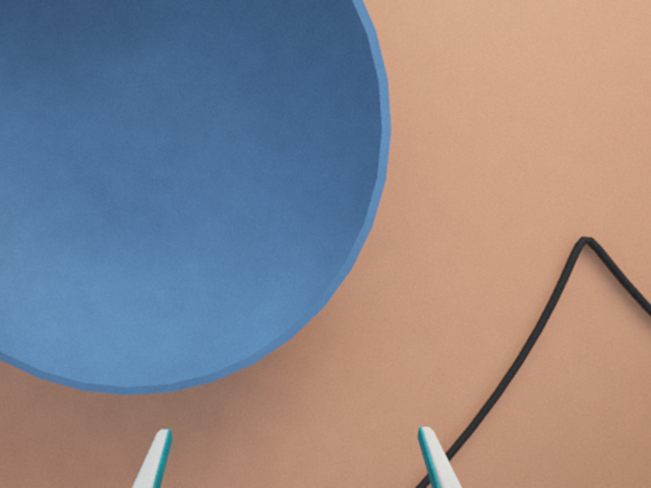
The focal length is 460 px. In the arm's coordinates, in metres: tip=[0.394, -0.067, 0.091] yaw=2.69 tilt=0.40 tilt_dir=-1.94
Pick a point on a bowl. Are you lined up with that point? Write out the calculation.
Bowl: pixel (124, 174)
Spot straight below the gripper: (298, 355)
Gap right in the image ≈ -0.073 m
Gap up in the image ≈ 0.081 m
Image right, in the arm's axes = (cos(yaw), sin(yaw)) = (cos(2.69), sin(2.69)) = (-0.900, 0.436)
Image up, in the arm's axes = (-sin(yaw), cos(yaw)) = (-0.436, -0.900)
Move = gap right × image right + gap up × image up = -0.073 × (-0.900, 0.436) + 0.081 × (-0.436, -0.900) = (0.030, -0.105) m
Goal = tip + move = (0.394, -0.067) + (0.030, -0.105) = (0.424, -0.172) m
Distance to move = √(0.030² + (-0.105)²) = 0.109 m
Lined up (within 0.02 m)? 0.109 ≥ 0.02, so no
